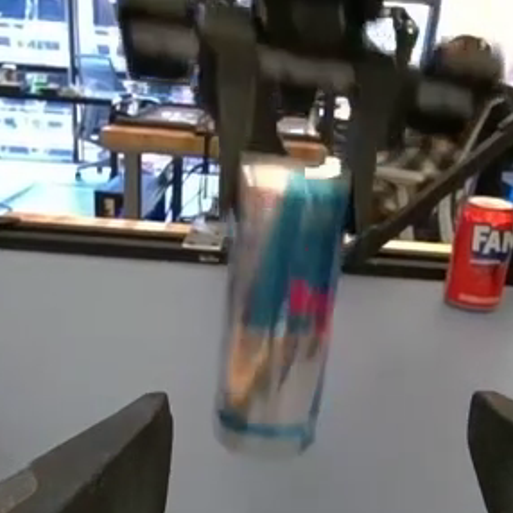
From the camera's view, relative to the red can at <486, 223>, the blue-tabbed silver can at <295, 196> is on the left.
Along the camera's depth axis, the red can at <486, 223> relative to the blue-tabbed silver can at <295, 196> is farther.
